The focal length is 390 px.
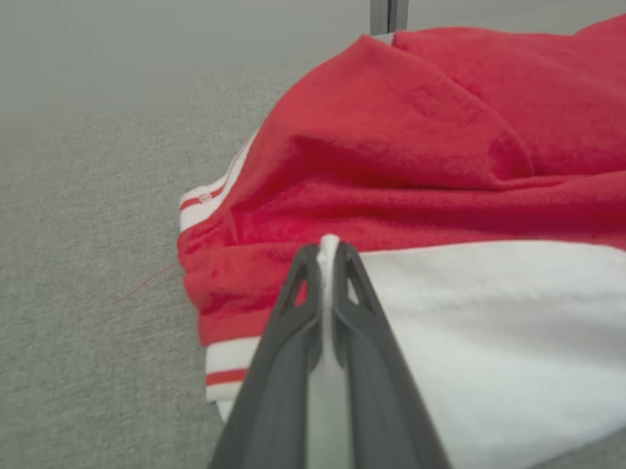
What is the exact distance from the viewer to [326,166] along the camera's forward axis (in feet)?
0.447

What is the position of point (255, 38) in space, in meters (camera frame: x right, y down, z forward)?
(-0.087, -0.297, 0.580)

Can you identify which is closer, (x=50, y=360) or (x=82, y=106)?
(x=50, y=360)

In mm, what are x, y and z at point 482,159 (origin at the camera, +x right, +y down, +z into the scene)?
(55, -24, 120)

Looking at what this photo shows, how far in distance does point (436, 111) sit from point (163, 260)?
12.2cm

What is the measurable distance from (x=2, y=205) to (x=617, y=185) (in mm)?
280

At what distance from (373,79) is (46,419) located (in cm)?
15.7

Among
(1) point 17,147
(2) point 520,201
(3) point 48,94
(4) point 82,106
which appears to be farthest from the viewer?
(3) point 48,94

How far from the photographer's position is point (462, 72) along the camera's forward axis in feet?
0.430

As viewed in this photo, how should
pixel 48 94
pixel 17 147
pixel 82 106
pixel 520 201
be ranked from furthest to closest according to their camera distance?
pixel 48 94 → pixel 82 106 → pixel 17 147 → pixel 520 201

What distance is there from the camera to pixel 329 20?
1.908 feet

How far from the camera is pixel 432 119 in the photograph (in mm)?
124

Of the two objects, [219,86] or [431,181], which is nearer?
[431,181]

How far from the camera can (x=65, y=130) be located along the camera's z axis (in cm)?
26.9

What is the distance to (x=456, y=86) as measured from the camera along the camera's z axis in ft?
0.410

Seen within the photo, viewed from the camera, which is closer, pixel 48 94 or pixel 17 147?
pixel 17 147

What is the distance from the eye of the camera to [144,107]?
0.276 meters

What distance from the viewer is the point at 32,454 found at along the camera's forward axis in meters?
0.119

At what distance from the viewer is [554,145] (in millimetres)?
126

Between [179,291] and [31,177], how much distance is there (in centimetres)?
14.3

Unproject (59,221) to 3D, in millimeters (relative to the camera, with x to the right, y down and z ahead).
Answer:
(-123, -6, 192)

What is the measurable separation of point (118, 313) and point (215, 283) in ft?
0.163
